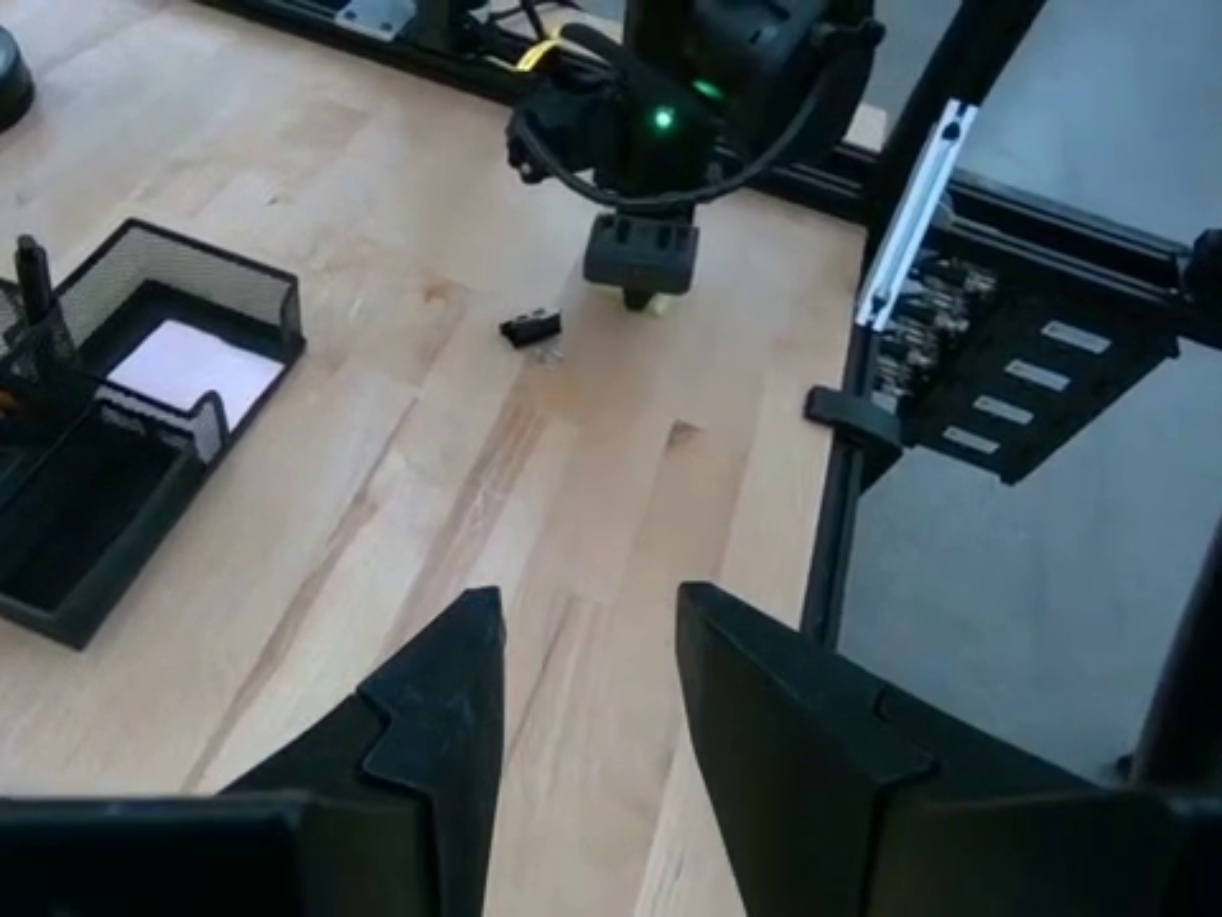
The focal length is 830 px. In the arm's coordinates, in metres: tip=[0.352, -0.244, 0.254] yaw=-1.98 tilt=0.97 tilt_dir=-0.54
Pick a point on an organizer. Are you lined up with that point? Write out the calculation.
Organizer: at (29, 526)
Going straight down, the gripper lands at: (410, 891)
Offset right in the image ≈ -0.187 m
Offset up in the image ≈ 0.148 m
Image right, in the arm's axes = (cos(yaw), sin(yaw)) = (cos(-1.98), sin(-1.98)) = (-0.398, -0.917)
Image up, in the arm's axes = (-sin(yaw), cos(yaw)) = (0.917, -0.398)
Move = offset right * image right + offset up * image up = -0.187 * (-0.398, -0.917) + 0.148 * (0.917, -0.398) = (0.210, 0.113) m
Target = tip + move = (0.352, -0.244) + (0.210, 0.113) = (0.562, -0.131) m
Distance to move = sqrt(0.210^2 + 0.113^2) = 0.238 m
Lined up (within 0.02 m)? 0.238 >= 0.02, so no
